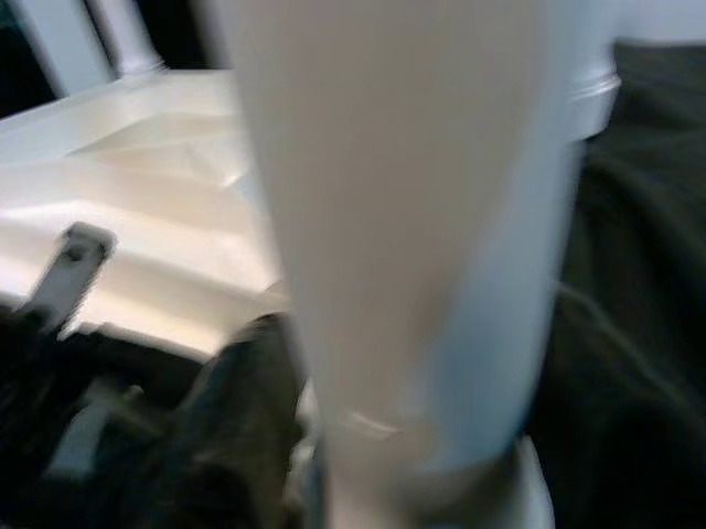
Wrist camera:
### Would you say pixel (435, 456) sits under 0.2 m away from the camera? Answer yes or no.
yes

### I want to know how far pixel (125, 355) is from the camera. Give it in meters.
0.131 m or so.

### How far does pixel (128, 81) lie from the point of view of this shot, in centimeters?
The depth is 49.6 cm.

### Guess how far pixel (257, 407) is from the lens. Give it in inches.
Maybe 2.5 in.

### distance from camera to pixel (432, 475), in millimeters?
About 65 mm.

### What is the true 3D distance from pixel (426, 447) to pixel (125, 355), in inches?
Somewhere around 4.0 in.

